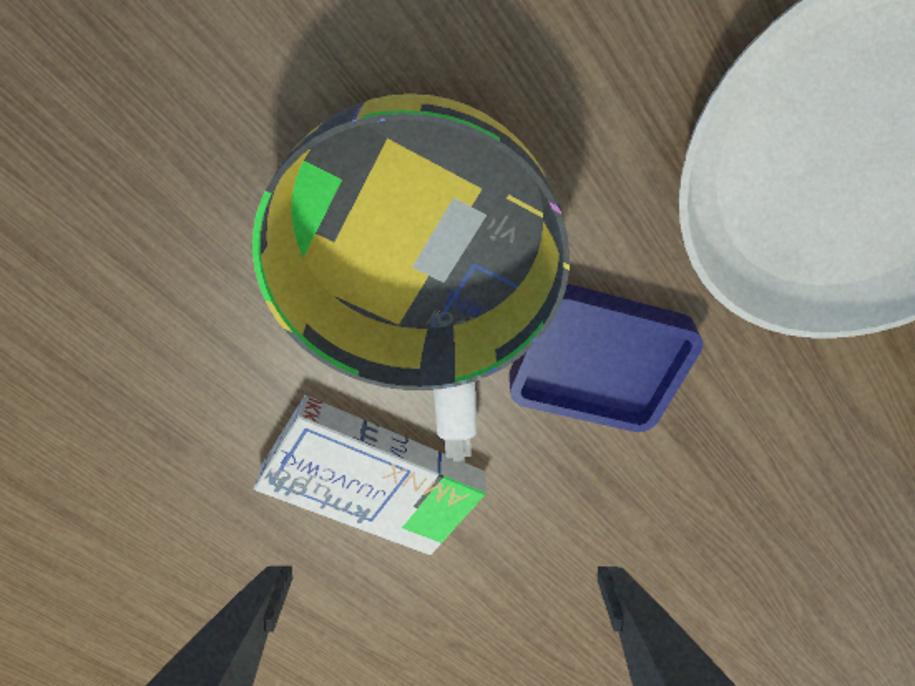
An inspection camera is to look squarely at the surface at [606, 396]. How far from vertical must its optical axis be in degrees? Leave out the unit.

1

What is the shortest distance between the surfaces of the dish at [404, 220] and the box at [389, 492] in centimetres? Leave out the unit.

4.8

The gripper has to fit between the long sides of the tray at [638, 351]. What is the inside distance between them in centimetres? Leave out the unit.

4.9

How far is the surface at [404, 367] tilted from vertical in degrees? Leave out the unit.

3

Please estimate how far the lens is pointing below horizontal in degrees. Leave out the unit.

54

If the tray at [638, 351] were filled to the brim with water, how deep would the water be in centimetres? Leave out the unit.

0.8

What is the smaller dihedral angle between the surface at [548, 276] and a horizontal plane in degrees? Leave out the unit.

84

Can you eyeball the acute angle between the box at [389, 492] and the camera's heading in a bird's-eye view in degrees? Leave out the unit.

61

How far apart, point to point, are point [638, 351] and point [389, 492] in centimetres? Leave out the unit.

13.4

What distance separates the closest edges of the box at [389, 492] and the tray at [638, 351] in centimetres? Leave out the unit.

5.3

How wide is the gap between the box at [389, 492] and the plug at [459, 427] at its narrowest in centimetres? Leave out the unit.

0.7

